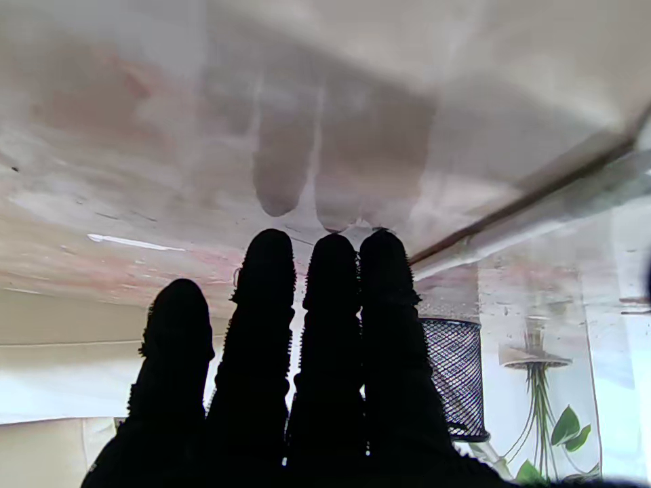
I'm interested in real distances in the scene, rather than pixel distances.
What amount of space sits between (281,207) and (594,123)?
0.248 ft

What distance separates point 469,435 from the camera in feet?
1.017

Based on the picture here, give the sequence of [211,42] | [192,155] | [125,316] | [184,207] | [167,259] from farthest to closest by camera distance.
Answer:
[125,316]
[167,259]
[184,207]
[192,155]
[211,42]

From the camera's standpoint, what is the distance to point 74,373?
42.9cm

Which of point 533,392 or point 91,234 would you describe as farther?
point 533,392

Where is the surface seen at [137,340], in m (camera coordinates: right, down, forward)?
(-0.242, 0.124, 0.475)

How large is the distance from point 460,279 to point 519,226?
82mm

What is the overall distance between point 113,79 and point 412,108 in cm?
5.4

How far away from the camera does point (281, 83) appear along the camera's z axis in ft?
0.207

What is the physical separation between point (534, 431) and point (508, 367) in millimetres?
140

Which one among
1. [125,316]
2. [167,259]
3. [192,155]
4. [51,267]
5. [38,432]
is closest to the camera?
[192,155]

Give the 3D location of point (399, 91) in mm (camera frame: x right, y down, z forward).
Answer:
(12, -26, 63)

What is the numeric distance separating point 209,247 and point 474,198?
11.9 cm

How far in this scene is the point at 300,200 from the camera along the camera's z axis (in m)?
0.111

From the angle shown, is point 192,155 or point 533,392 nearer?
point 192,155

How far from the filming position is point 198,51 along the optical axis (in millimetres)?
58

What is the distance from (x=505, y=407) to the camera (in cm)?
77.6

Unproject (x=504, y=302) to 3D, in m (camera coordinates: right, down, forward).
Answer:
(0.114, 0.037, 0.236)

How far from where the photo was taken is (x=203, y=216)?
13.3cm

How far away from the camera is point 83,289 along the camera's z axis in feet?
1.195

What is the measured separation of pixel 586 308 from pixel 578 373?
2.660 feet

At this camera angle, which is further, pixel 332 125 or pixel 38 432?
pixel 38 432

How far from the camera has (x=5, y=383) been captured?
1.299 feet
